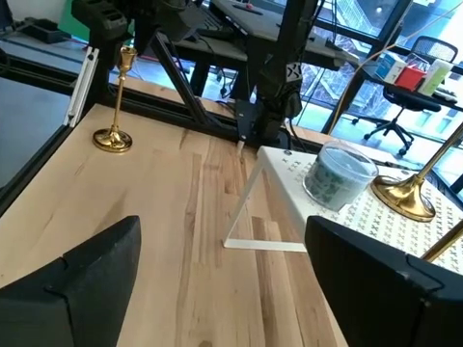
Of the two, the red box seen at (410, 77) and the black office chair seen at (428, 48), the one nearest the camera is the red box.
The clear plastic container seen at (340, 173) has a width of 0.05 metres.
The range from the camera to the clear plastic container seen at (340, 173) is 0.26 metres.
